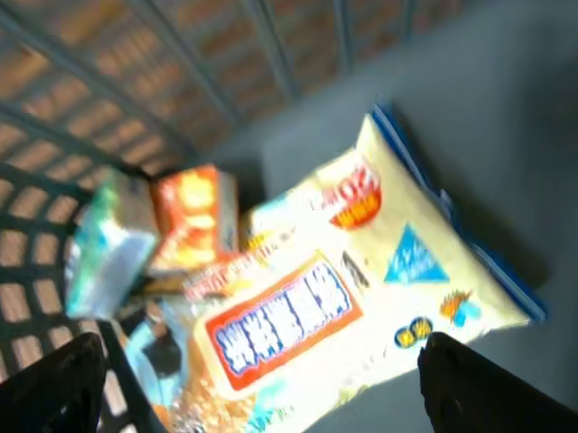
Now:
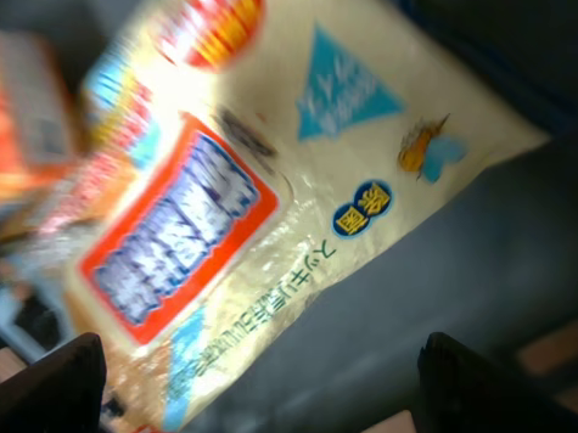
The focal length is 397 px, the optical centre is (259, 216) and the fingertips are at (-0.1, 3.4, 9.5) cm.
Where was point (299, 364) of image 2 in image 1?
out of view
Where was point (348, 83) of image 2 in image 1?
[419, 258]
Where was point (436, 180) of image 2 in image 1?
[461, 327]
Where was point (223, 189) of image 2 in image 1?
[326, 298]
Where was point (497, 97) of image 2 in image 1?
[502, 289]
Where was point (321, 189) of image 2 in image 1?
[392, 313]
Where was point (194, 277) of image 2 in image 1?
[286, 352]
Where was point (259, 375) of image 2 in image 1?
out of view
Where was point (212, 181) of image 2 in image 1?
[320, 291]
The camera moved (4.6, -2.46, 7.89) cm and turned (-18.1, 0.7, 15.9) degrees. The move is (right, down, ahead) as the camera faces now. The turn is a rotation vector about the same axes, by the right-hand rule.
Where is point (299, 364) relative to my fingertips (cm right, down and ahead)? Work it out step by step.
In image 1: out of view, so can't triangulate
Estimated depth ≈ 18.5 cm
Right of the camera = (x − centre x) × depth ÷ focal length = (299 − 259) × 18.5 ÷ 397 = 1.9 cm
Down from the camera = (y − centre y) × depth ÷ focal length = (364 − 216) × 18.5 ÷ 397 = 6.9 cm
From the fingertips = (right, down, depth) − fingertips = (1.9, 6.9, 18.5) − (-0.1, 3.4, 9.5) = (2.0, 3.5, 9.0) cm
Between the fingers? no
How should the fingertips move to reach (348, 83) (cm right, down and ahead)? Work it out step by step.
In image 1: (419, 258)
Lens distortion: small
Corrected for the turn = (419, 258) rotated by (18.1, -0.7, -15.9) degrees = (407, 86)
Parallax in x = 407 − 348 = 59 px
Pixels from centre = 407 − 259 = 148 px
Depth = (focal length × move right − pixels from centre × move ahead) ÷ parallax = (397 × 4.6 − 148 × 7.89) ÷ 59 = (1826.2 − 1167.72) ÷ 59 = 658.48 ÷ 59 = 11.2 cm
Right of the camera = (x − centre x) × depth ÷ focal length = (348 − 259) × 11.2 ÷ 397 = 2.5 cm
Down from the camera = (y − centre y) × depth ÷ focal length = (83 − 216) × 11.2 ÷ 397 = -3.8 cm
From the fingertips = (right, down, depth) − fingertips = (2.5, -3.8, 11.2) − (-0.1, 3.4, 9.5) = (2.6, -7.2, 1.7) cm
Between the fingers? no
